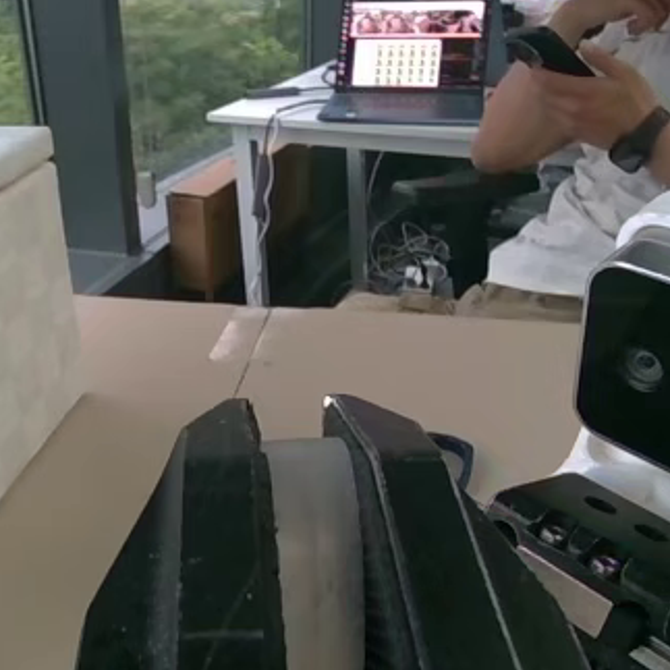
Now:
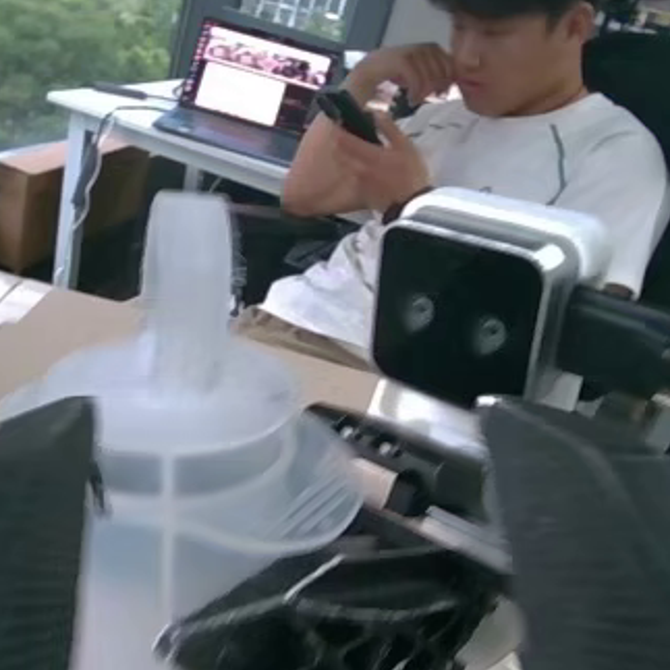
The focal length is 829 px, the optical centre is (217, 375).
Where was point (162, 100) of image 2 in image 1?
[317, 91]
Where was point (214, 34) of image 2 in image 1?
[356, 9]
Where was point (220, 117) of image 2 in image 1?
[379, 92]
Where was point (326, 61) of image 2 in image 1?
[480, 4]
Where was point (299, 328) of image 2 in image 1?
[541, 294]
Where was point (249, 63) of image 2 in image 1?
[399, 29]
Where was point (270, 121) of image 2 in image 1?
[433, 82]
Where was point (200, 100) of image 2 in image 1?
[356, 81]
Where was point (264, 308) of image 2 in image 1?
[491, 280]
